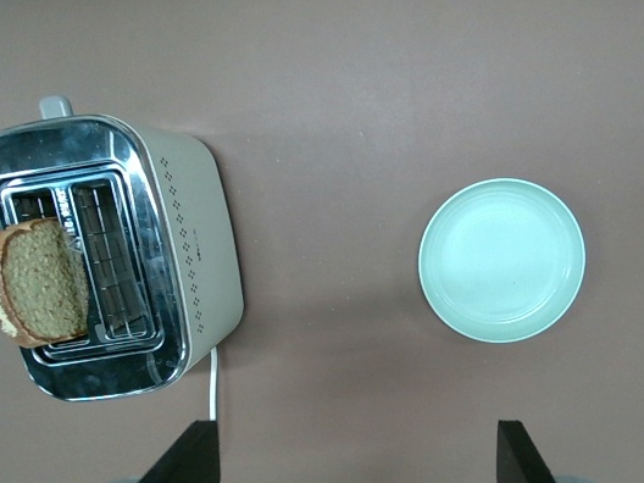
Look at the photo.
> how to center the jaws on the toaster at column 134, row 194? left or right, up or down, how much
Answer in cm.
left by 20.6 cm, up by 9.0 cm
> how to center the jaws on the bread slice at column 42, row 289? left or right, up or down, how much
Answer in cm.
left by 28.2 cm, up by 1.0 cm
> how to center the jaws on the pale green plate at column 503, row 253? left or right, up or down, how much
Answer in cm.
right by 14.9 cm, up by 2.4 cm
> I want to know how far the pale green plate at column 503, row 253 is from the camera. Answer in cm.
58.0 cm
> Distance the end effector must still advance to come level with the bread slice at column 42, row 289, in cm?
23.0 cm
